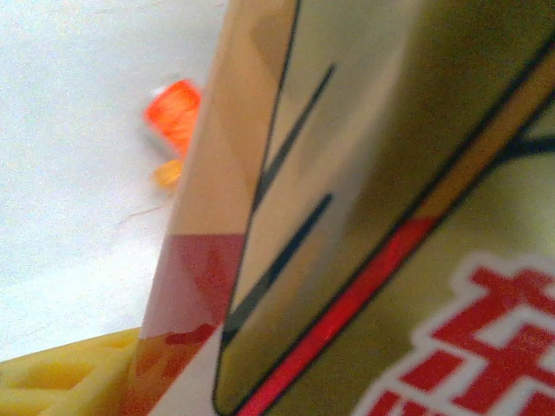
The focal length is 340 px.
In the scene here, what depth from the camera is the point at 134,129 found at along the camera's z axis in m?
0.32

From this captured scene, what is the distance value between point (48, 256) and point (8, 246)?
0.092ft

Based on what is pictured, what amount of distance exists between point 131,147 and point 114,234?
0.08 metres

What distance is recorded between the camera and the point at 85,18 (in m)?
0.34

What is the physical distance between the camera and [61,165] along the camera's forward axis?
288 mm

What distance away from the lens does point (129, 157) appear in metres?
0.31

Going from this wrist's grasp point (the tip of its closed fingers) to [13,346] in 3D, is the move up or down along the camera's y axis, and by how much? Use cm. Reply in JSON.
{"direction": "down", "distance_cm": 6.4}

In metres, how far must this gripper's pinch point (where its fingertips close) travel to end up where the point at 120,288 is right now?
0.23

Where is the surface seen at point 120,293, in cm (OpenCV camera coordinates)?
(-12.8, 7.0, 27.6)

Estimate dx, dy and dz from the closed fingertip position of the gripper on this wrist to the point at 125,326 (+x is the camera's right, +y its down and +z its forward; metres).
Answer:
(-0.123, 0.060, 0.176)

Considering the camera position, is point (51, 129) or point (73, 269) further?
point (51, 129)

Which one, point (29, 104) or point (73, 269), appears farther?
point (29, 104)

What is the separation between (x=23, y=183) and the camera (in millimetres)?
273

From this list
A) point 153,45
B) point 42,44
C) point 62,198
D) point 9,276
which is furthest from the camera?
point 153,45

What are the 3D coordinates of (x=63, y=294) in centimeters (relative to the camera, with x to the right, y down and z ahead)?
(-16.5, 6.7, 26.1)

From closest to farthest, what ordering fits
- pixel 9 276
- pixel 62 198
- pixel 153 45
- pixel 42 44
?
1. pixel 9 276
2. pixel 62 198
3. pixel 42 44
4. pixel 153 45

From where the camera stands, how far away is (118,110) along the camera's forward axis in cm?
32.2

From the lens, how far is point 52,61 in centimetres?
31.2

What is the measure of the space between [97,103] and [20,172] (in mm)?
90

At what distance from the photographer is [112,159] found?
1.003 feet

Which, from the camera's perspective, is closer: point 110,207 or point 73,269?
point 73,269

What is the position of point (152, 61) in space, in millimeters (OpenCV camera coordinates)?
(-131, -151, 351)

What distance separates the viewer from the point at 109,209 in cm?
29.2

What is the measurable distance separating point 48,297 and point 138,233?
3.16 inches

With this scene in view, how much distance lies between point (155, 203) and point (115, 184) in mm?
38

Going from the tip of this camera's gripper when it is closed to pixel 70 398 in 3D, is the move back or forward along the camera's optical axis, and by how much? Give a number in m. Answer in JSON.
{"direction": "back", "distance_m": 0.035}

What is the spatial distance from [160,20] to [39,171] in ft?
0.69
